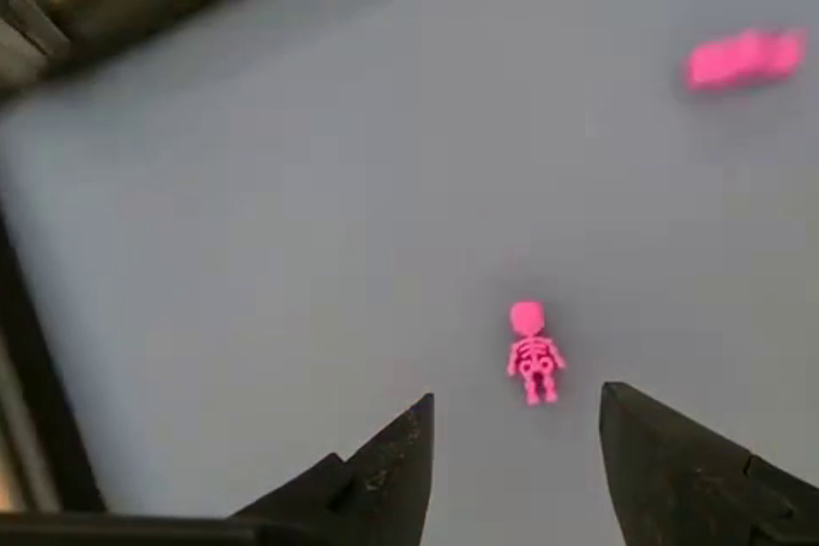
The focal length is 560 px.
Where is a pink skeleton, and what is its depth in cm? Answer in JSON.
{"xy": [534, 352], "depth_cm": 18.7}
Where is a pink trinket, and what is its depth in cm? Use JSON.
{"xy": [754, 57], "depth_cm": 17.9}
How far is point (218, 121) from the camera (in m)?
0.21
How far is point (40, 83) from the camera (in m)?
0.22
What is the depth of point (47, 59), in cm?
20.4
